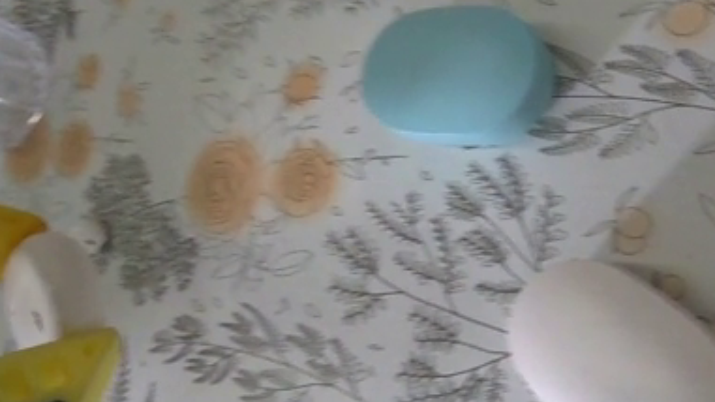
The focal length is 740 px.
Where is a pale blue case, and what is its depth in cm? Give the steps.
Location: (453, 74)
Opposite edges: (365, 76), (554, 76)
Size in pixels = 554 − 365 = 189 px
True size ≈ 5.9 cm
Depth = focal length × true size ÷ size in pixels = 740 × 5.9 ÷ 189 = 23.1 cm
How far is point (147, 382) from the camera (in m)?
0.309
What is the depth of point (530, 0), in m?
0.236
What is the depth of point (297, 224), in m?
0.276
